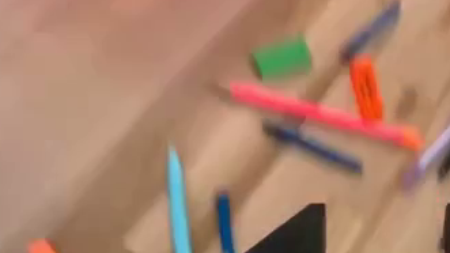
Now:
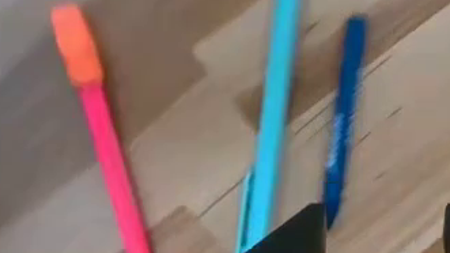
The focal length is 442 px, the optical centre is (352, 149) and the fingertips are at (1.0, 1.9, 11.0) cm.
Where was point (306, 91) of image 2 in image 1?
[202, 245]
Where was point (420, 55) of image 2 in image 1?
[264, 201]
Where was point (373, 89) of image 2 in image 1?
[241, 230]
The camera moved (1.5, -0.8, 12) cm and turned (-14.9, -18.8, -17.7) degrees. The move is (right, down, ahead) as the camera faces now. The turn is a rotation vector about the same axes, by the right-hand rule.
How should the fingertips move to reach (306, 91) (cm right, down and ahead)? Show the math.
Same point in image 1: (202, 245)
Lens distortion: small
With the camera's turn undone = (202, 245) rotated by (14.9, 18.8, 17.7) degrees = (349, 102)
Parallax in x = 349 - 306 = 43 px
Pixels from centre = 349 - 352 = -3 px
Depth = (focal length * move right - pixels from centre * move ahead) / parallax = (442 * 1.5 - (-3) * 12) / 43 = (663 - (-36)) / 43 = 699 / 43 = 16.3 cm
Right of the camera = (x - centre x) * depth / focal length = (306 - 352) * 16.3 / 442 = -1.7 cm
Down from the camera = (y - centre y) * depth / focal length = (91 - 149) * 16.3 / 442 = -2.1 cm
From the fingertips = (right, down, depth) - fingertips = (-1.7, -2.1, 16.3) - (1.0, 1.9, 11.0) = (-2.7, -4.0, 5.3) cm
Between the fingers? no
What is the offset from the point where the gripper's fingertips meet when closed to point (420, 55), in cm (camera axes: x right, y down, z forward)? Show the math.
Same point in image 1: (264, 201)
Lens distortion: small
With the camera's turn undone = (264, 201) rotated by (14.9, 18.8, 17.7) degrees = (415, 80)
Parallax in y = 80 - 55 = 25 px
Pixels from centre = 80 - 149 = -69 px
Depth = (focal length * move down - pixels from centre * move ahead) / parallax = (442 * (-0.8) - (-69) * 12) / 25 = (-353.6 - (-828)) / 25 = 474.4 / 25 = 19.0 cm
Right of the camera = (x - centre x) * depth / focal length = (420 - 352) * 19.0 / 442 = 2.9 cm
Down from the camera = (y - centre y) * depth / focal length = (55 - 149) * 19.0 / 442 = -4.0 cm
From the fingertips = (right, down, depth) - fingertips = (2.9, -4.0, 19.0) - (1.0, 1.9, 11.0) = (1.9, -5.9, 8.0) cm
Between the fingers? no
